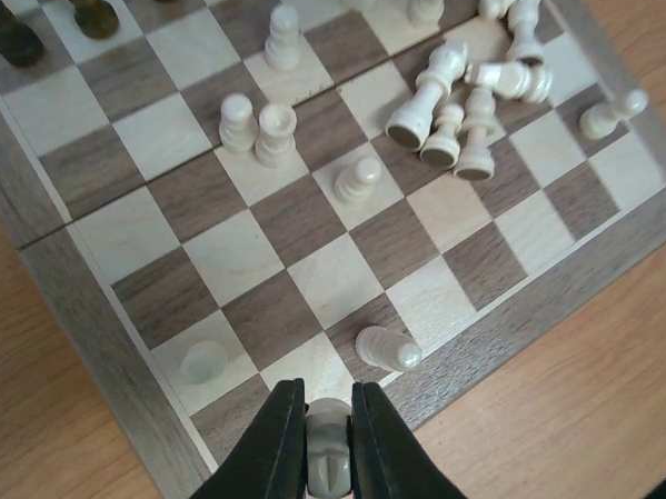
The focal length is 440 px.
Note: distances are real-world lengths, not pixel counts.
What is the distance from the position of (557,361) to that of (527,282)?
0.177 feet

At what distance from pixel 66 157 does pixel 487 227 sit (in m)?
0.180

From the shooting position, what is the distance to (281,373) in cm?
17.2

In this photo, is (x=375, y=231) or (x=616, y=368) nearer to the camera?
(x=375, y=231)

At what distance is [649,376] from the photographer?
22.7cm

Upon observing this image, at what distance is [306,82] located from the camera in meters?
0.192

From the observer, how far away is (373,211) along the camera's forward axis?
0.189m

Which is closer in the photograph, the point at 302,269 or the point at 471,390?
the point at 302,269

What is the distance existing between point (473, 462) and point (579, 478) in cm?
5.7

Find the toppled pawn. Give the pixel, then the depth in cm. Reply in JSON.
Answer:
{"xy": [387, 348], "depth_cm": 14.6}

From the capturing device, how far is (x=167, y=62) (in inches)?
7.23

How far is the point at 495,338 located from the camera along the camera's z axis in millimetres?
190

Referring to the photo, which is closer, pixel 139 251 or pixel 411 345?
pixel 411 345

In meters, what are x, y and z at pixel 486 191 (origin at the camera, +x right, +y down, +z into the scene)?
(0.070, -0.026, 0.200)

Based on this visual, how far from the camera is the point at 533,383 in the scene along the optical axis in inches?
8.48

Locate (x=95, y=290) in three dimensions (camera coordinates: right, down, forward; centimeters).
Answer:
(-9.1, 1.6, 16.5)

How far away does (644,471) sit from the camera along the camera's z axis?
21.8cm

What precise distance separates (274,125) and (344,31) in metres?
0.075
